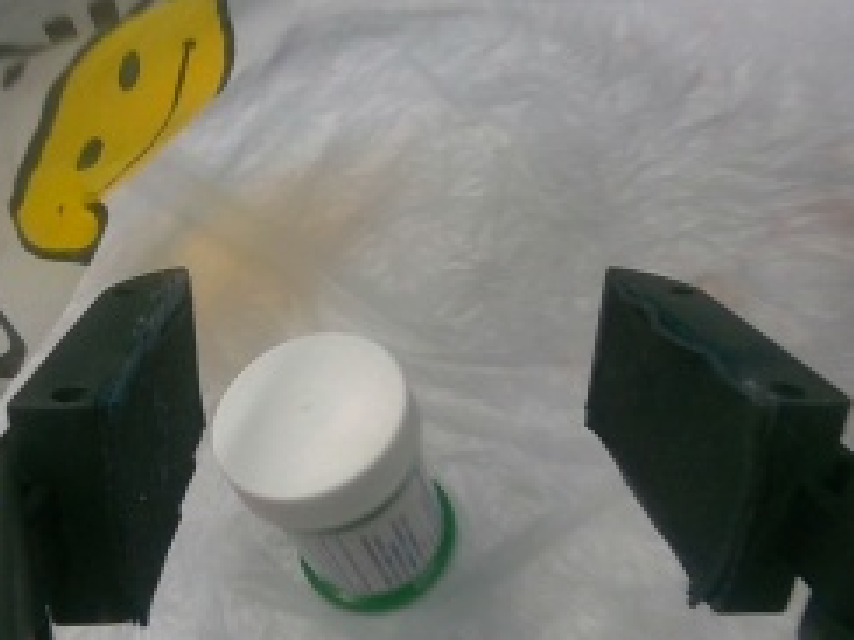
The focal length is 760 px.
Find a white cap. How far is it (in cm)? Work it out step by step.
Location: (316, 414)
Edge pixels: (276, 348), (361, 517)
Size in pixels = √((361 − 276)² + (517 − 348)²) = 189 px
Real size ≈ 3.8 cm
Distance from the camera = focal length × real size / size in pixels = 760 × 3.8 / 189 = 15.3 cm
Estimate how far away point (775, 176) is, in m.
0.221
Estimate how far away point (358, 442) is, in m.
0.137
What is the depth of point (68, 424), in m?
0.076
